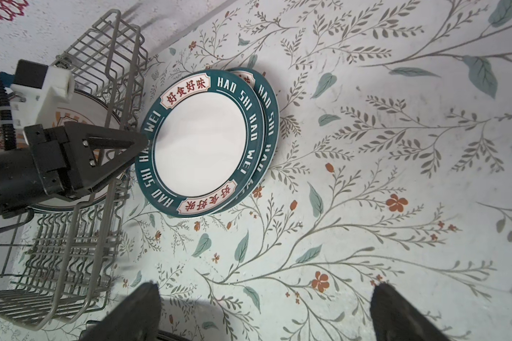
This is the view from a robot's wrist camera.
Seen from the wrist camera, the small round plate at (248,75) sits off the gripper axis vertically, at 1.5 inches up.
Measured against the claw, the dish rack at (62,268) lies left.
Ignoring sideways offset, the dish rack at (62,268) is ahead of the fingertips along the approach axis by 5.4 inches.
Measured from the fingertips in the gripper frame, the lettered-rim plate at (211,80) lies 2.7 inches left, 1.1 inches up and 10.7 inches forward.
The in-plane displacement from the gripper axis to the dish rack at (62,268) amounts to 9.2 inches left and 5.7 inches down.
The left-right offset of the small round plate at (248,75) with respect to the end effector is 0.8 inches left.
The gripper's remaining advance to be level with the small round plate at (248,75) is 10.2 inches.
